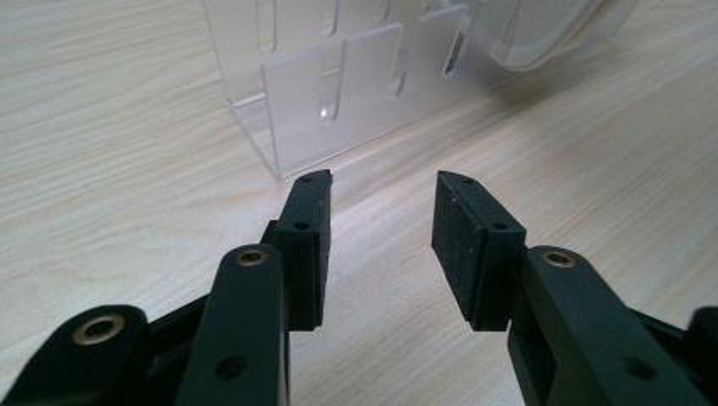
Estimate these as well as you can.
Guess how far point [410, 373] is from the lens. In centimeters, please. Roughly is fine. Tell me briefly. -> The z-distance from the camera to point [410, 373] is 14 centimeters.
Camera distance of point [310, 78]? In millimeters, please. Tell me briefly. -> Seen from the camera, point [310, 78] lies at a depth of 149 millimeters.
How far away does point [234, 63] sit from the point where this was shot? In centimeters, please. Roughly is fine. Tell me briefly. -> The depth of point [234, 63] is 20 centimeters.
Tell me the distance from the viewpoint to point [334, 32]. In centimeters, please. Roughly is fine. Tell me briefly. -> Point [334, 32] appears at a camera distance of 22 centimeters.
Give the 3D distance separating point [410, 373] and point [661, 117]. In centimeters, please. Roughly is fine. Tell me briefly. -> A straight line from point [410, 373] to point [661, 117] would be 24 centimeters long.
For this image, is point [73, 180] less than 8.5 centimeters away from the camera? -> no
